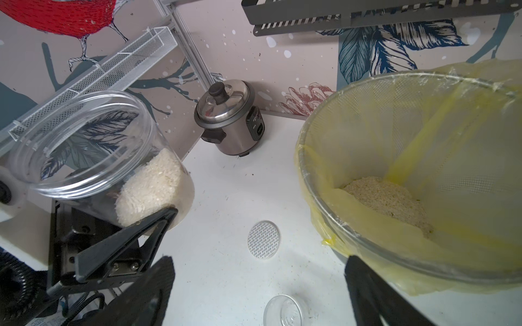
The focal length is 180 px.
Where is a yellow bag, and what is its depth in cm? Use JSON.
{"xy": [423, 129], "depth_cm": 30.4}
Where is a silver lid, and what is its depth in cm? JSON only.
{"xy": [213, 112], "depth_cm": 53.5}
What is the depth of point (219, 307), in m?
0.43
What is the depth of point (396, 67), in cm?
46.1
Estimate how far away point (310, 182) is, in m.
0.22
